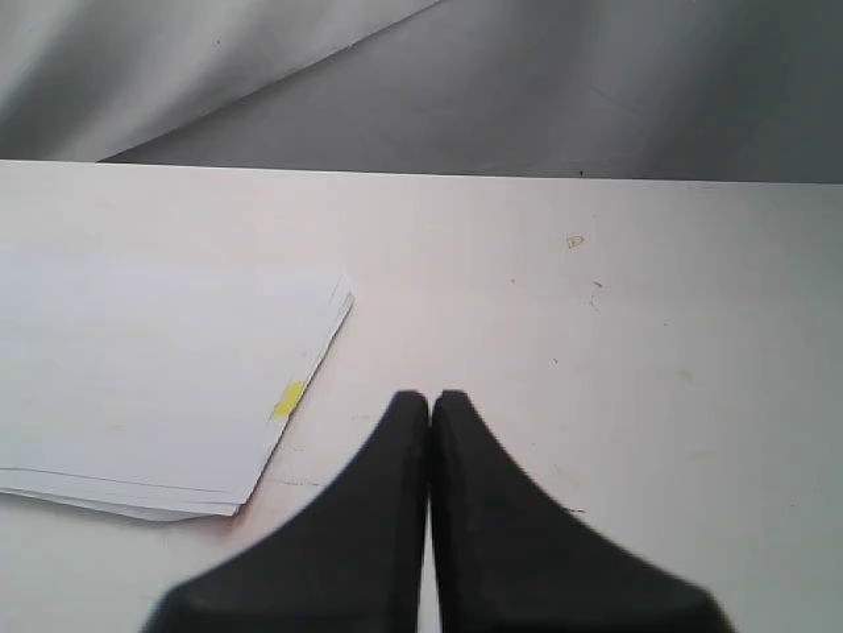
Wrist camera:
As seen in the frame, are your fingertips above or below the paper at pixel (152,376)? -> below
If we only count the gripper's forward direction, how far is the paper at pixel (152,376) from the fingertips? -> 10.4 in
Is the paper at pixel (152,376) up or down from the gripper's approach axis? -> down
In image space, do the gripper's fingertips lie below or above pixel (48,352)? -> below
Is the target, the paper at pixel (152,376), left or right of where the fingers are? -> left
